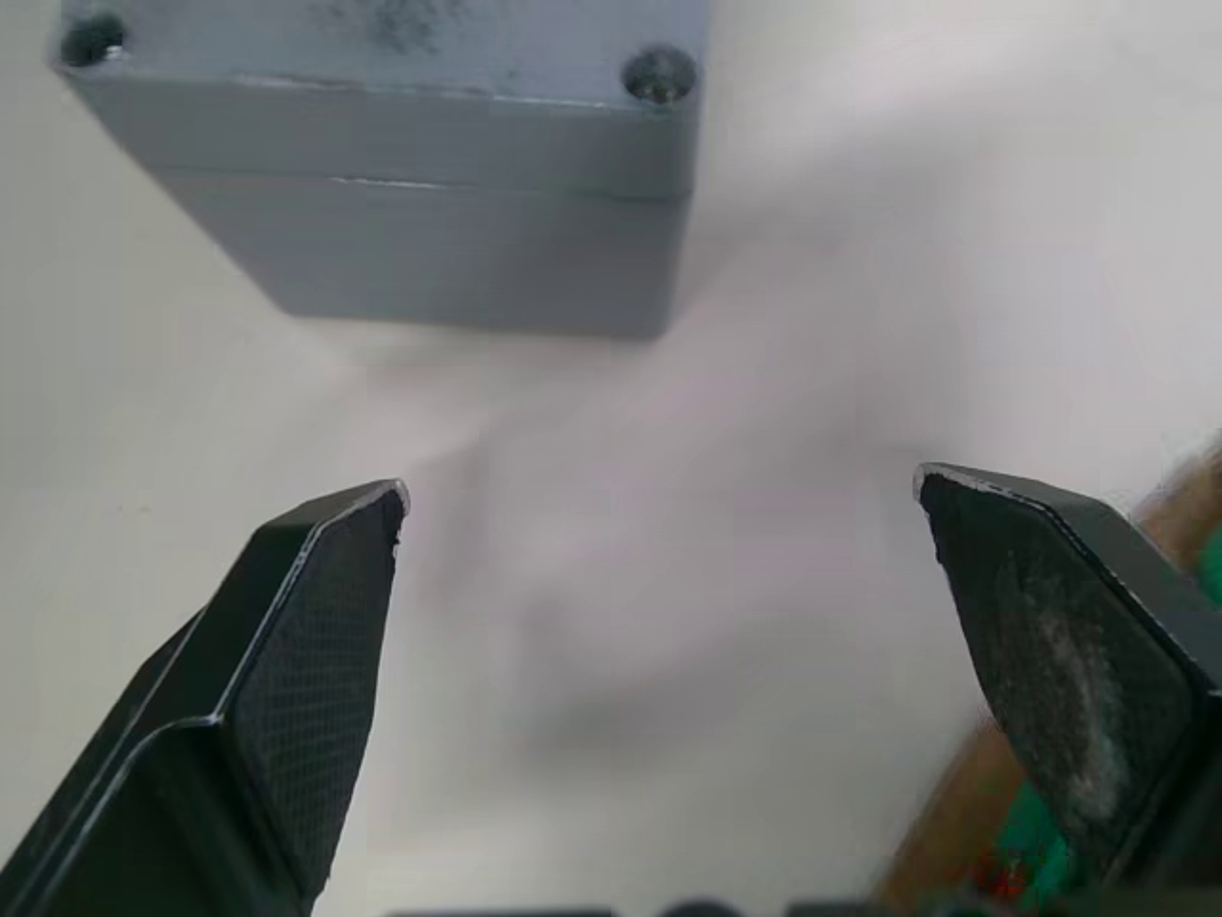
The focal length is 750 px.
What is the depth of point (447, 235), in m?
0.100
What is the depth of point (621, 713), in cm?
10.9
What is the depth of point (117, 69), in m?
0.077
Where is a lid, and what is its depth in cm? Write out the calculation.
Position in the image: (411, 46)
Edges: (88, 98), (697, 98)
Apparent size = 697 - 88 = 609 px
Real size ≈ 6.5 cm
Depth = focal length * real size / apparent size = 750 * 6.5 / 609 = 8.0 cm
